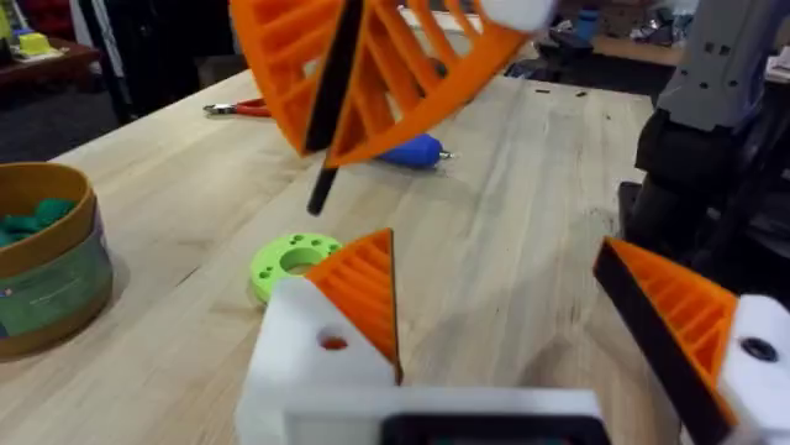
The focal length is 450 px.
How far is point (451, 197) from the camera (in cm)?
53.9
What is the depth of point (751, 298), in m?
0.157
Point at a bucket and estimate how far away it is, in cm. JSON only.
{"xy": [45, 267], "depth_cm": 30.8}
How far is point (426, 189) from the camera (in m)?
0.550
